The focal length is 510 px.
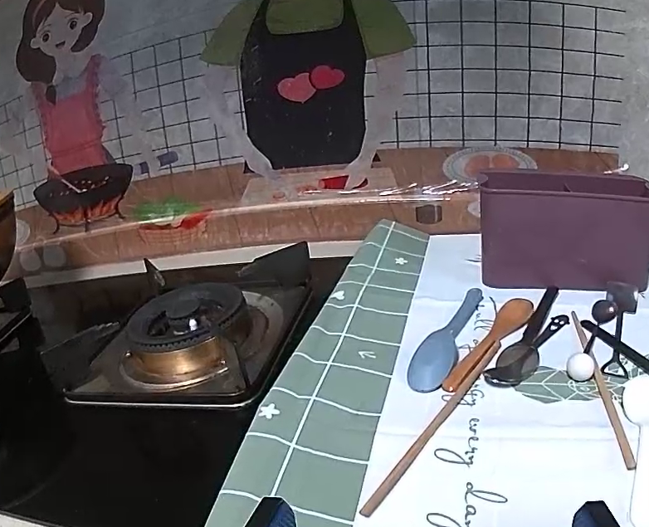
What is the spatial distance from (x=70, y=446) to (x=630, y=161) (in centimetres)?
68.4

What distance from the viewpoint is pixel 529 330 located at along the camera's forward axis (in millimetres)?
406

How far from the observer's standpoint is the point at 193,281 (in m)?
0.62

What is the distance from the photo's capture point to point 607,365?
1.148 feet

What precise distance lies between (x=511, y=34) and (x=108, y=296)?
594 mm

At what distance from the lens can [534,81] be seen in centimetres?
56.1

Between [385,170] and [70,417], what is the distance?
0.46 metres

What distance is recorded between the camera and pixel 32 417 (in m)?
0.40

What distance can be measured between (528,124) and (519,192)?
18.3 cm

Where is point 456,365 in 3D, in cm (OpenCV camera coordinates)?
(10.1, 7.7, 37.4)

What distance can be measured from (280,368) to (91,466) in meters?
0.17

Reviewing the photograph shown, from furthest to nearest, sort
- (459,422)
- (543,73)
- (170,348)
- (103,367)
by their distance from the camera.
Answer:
(543,73) > (103,367) > (170,348) > (459,422)

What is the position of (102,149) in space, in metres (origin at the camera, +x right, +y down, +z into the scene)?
(-0.347, -0.187, 0.728)

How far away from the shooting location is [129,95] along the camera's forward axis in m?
0.69

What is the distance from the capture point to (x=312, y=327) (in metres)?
0.44

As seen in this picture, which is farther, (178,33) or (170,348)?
(178,33)

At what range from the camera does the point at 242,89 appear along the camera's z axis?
25.57 inches

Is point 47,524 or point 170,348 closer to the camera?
point 47,524

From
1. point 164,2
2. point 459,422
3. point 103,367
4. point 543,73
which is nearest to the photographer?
point 459,422

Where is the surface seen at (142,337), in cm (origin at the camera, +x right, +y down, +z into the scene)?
(-16.5, 5.9, 43.6)

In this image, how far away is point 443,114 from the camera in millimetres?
606

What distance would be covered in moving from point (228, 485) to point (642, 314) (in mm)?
392
